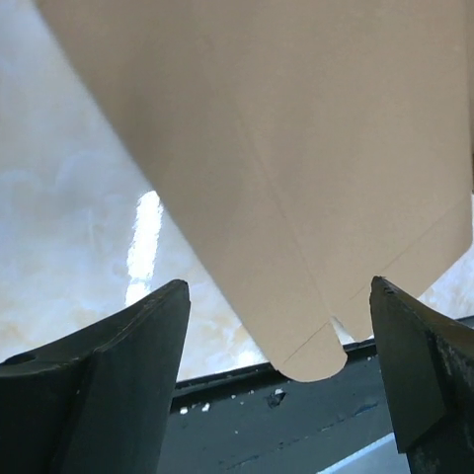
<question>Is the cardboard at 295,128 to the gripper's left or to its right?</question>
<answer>right</answer>
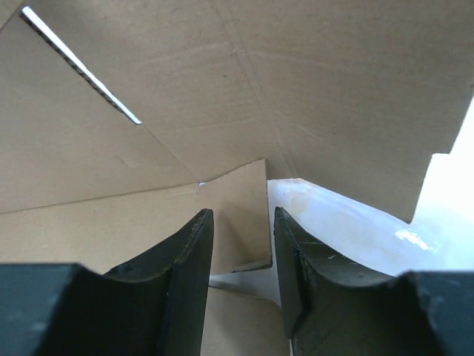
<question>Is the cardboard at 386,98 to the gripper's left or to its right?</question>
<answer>right</answer>
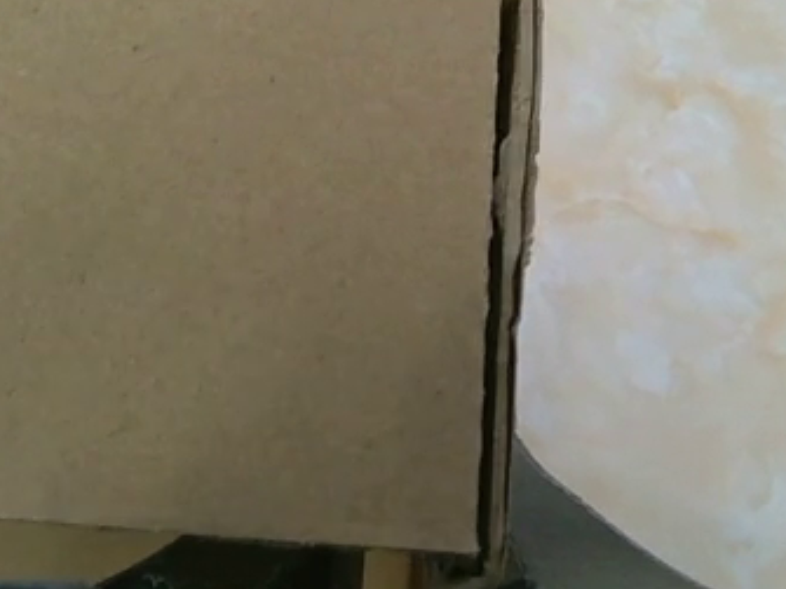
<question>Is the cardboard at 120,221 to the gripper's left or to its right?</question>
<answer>left</answer>
